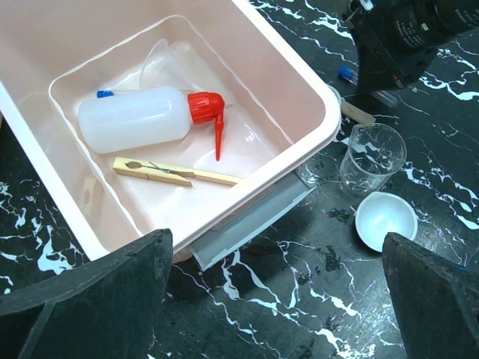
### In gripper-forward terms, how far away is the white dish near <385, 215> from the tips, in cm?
roughly 14.4 cm

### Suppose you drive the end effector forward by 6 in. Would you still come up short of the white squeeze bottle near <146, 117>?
yes

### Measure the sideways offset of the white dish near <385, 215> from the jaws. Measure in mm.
right by 114 mm

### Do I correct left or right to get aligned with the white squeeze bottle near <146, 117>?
left

